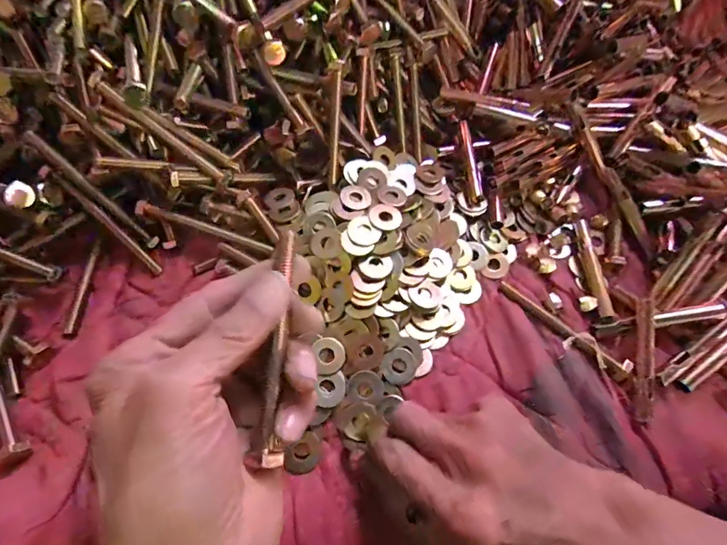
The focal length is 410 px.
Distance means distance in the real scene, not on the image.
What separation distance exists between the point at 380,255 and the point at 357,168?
0.271 ft

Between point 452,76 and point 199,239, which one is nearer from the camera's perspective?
point 199,239

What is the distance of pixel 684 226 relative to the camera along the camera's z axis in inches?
13.06

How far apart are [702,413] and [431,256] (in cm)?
21.7

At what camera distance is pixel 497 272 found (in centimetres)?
32.7

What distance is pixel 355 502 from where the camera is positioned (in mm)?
254

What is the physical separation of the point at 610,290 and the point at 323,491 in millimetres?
261

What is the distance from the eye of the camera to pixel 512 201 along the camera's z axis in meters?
0.36

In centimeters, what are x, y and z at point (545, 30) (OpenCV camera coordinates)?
(16.5, -21.9, 37.0)

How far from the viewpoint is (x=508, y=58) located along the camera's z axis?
38.4 cm

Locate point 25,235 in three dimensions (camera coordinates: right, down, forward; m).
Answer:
(-0.248, -0.027, 0.299)

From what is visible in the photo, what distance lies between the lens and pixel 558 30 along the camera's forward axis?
0.37m

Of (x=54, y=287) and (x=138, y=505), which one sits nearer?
(x=138, y=505)

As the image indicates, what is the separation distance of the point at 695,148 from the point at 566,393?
230 millimetres

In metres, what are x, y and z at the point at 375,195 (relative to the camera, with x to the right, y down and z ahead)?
(0.010, -0.061, 0.323)

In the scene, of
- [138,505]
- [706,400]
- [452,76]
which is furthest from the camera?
[452,76]

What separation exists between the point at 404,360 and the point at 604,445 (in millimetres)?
145

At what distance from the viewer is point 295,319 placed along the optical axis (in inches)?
7.53

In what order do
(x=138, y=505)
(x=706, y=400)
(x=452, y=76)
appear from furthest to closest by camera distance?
(x=452, y=76) > (x=706, y=400) > (x=138, y=505)

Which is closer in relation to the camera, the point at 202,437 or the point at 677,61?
the point at 202,437

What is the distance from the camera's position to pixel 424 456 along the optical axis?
0.718ft

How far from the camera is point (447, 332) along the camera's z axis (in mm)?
301

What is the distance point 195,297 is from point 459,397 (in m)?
0.19
